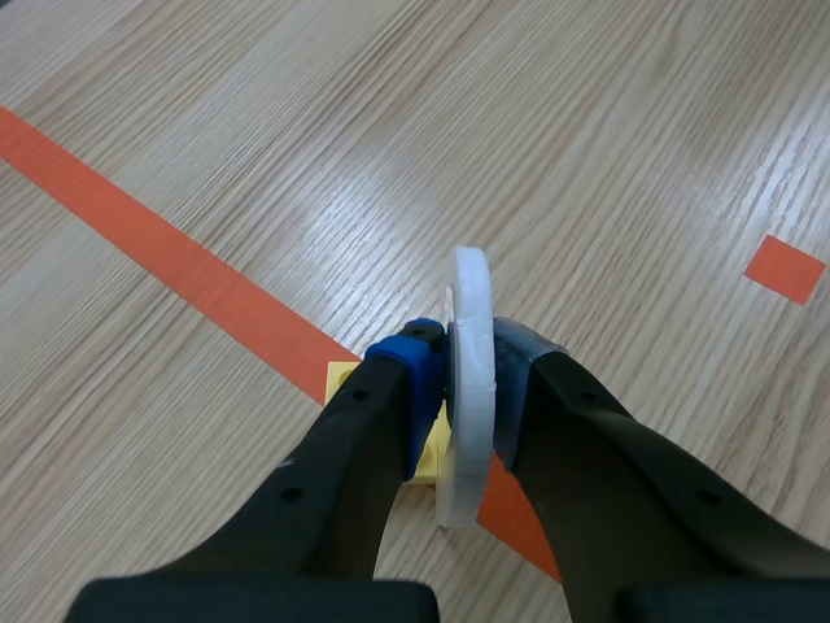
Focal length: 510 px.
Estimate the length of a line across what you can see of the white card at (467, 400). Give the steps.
True size ≈ 5.9 cm
Endpoints: (462, 526), (475, 247)
Apparent size = √((475 - 462)² + (526 - 247)²) = 279 px
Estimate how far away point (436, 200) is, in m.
0.19
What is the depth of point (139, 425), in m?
0.17
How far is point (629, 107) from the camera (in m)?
0.20
